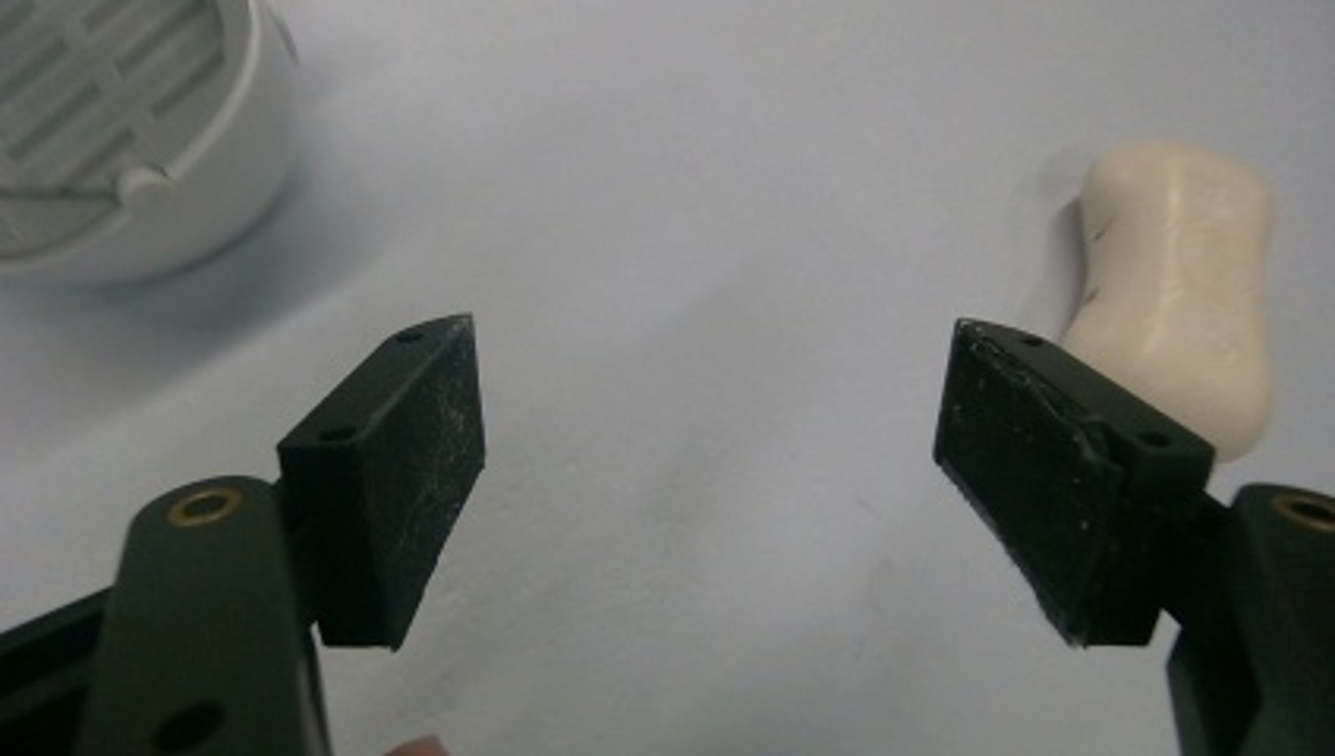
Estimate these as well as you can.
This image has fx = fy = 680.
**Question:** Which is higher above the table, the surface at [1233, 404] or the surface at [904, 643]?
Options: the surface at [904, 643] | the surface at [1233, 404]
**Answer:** the surface at [1233, 404]

